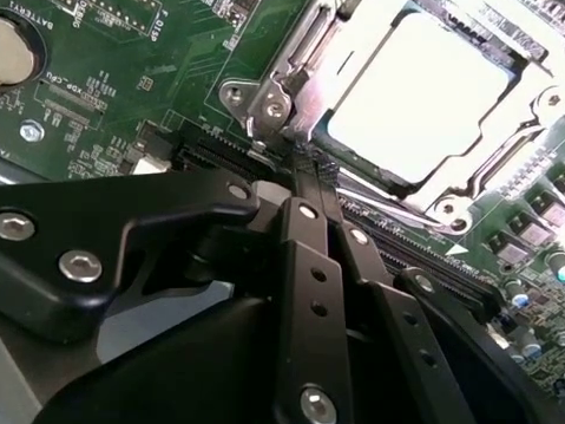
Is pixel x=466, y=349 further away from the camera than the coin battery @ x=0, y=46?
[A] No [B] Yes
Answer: [A] No
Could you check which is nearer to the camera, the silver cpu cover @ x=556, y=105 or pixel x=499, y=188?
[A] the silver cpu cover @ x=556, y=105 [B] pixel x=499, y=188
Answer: [A] the silver cpu cover @ x=556, y=105
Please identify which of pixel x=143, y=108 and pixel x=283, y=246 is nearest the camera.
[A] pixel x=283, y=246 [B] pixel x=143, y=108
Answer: [A] pixel x=283, y=246
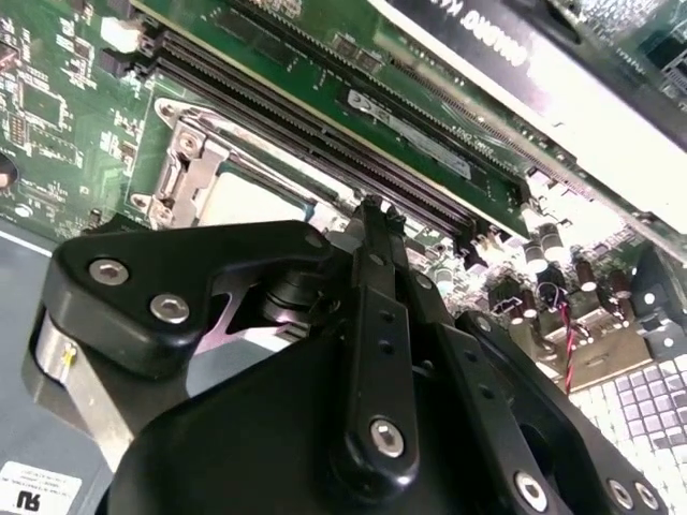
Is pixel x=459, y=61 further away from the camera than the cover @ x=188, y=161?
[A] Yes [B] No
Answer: [B] No
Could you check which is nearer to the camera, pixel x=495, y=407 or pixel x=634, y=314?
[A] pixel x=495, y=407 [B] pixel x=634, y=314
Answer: [A] pixel x=495, y=407
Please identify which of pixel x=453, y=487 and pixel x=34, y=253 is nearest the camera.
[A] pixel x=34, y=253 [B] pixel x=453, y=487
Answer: [B] pixel x=453, y=487
